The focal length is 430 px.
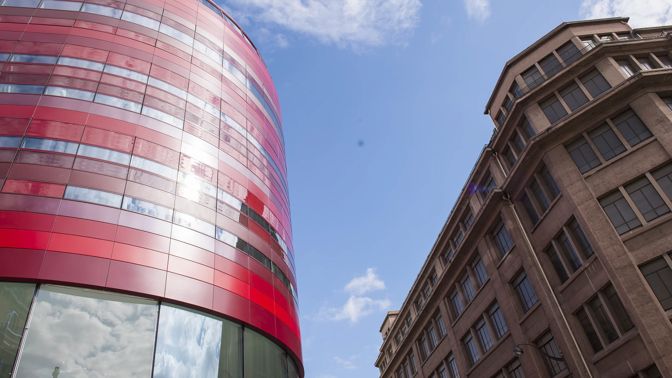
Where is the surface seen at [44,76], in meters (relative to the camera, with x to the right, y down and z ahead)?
(-16.52, -6.38, 24.39)

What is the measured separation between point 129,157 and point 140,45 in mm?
9860

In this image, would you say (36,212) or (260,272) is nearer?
(36,212)

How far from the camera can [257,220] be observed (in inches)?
1106

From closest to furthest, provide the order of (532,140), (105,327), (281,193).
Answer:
(105,327)
(532,140)
(281,193)

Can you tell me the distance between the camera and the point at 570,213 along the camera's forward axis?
24.6 m

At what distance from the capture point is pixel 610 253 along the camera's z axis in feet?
71.6

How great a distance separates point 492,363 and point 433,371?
40.9 feet

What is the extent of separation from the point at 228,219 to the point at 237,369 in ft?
28.2

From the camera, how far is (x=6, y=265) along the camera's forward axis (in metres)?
17.5

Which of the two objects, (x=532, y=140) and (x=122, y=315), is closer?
(x=122, y=315)

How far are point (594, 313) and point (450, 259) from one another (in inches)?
695

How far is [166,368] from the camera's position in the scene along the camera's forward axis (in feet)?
59.9

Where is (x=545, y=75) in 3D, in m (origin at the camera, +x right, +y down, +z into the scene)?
(15.04, -8.15, 30.91)

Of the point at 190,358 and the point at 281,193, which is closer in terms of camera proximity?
the point at 190,358

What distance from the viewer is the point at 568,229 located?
82.1ft

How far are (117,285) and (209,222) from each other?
20.6ft

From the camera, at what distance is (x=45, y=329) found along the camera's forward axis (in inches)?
665

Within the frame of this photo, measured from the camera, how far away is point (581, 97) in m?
27.6

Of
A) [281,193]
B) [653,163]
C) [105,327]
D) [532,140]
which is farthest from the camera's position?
[281,193]

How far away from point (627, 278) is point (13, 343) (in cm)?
2661

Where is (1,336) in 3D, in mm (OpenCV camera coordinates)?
(-12399, 5454, 15922)

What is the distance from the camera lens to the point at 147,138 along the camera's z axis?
24.6m
